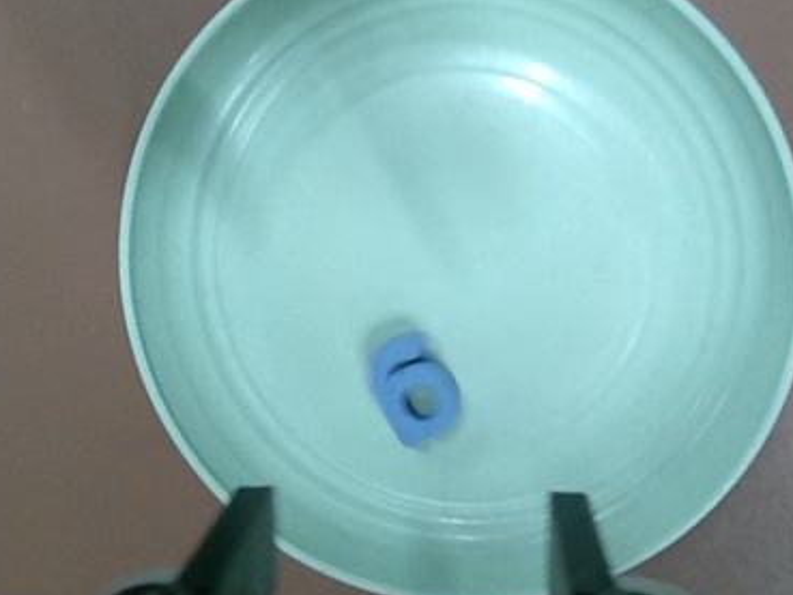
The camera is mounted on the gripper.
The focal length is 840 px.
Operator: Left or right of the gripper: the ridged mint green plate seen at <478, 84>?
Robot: Right.
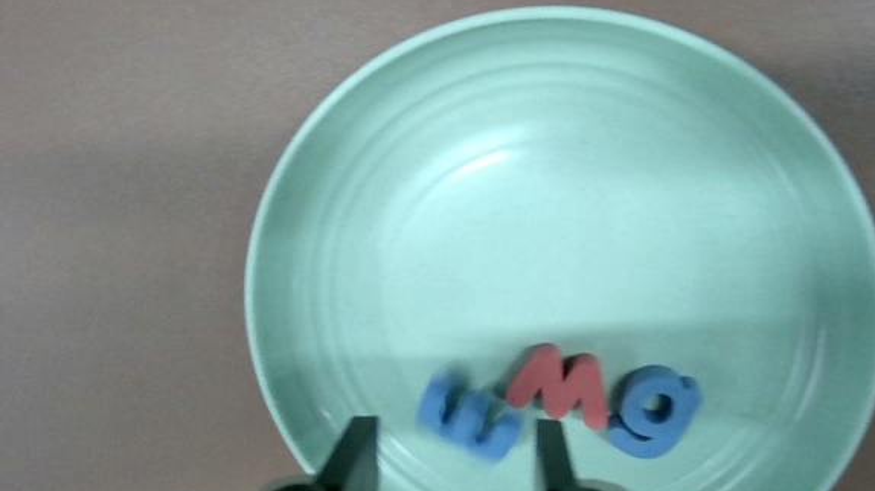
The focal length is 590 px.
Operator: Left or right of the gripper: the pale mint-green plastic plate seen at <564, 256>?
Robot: Right.
